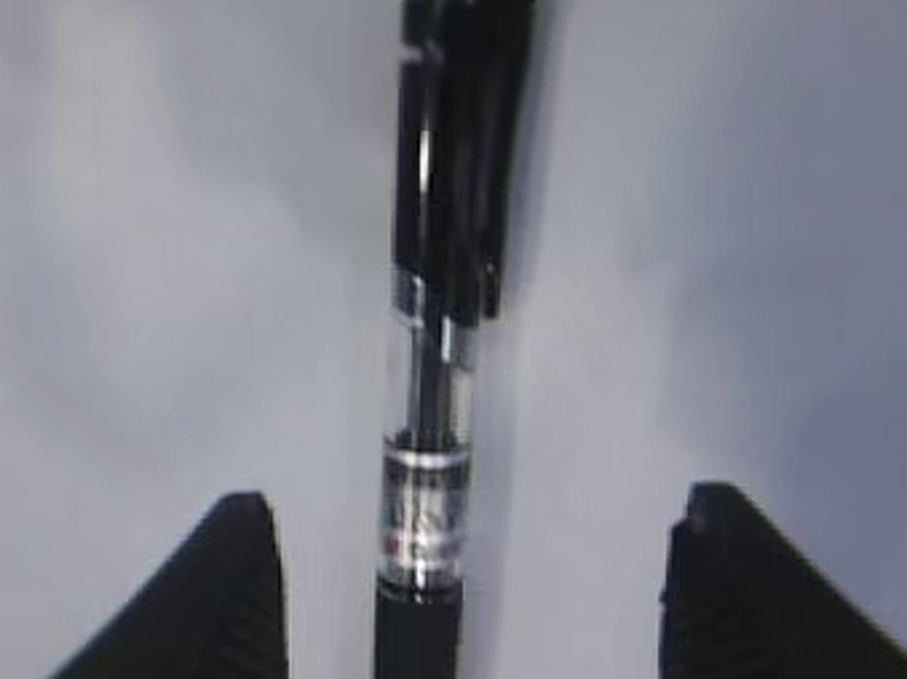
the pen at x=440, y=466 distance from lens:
0.169 m.
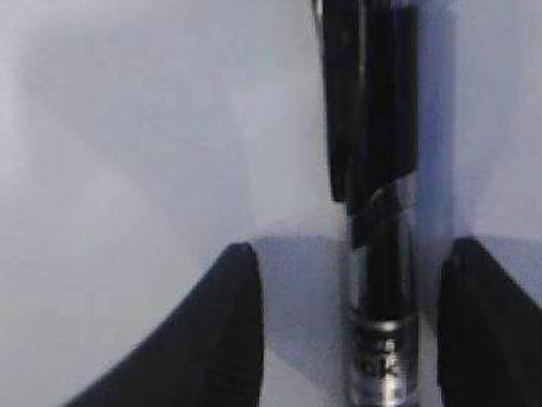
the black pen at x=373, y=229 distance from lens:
0.112 m.
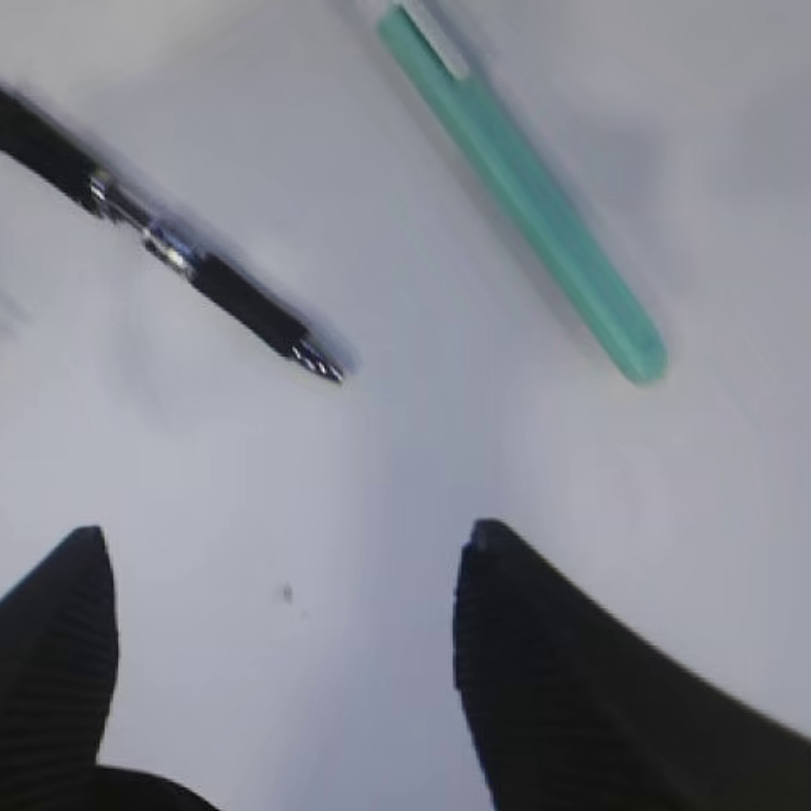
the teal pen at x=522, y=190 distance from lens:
0.218 m.
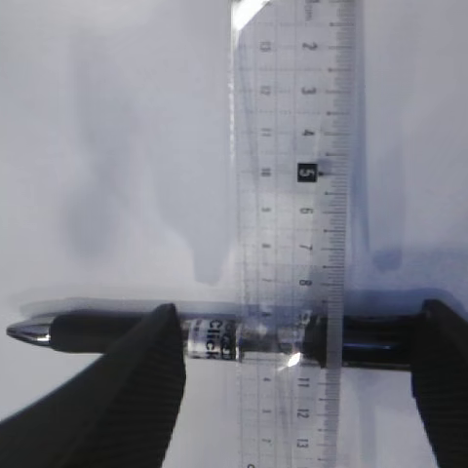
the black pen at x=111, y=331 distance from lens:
0.143 m.
